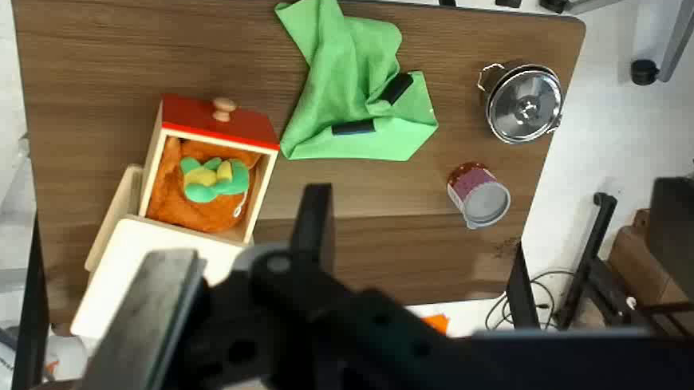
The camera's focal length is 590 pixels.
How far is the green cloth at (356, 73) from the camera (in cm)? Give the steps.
Real size ≈ 16.7 cm
Endpoints: (354, 17), (360, 158)
Size in the image = √((360 − 354)² + (158 − 17)²) = 141 px
Distance = focal length × real size ÷ size in the image = 590 × 16.7 ÷ 141 = 69.9 cm
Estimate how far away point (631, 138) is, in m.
1.89
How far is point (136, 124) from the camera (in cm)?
62.8
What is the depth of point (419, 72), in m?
0.68
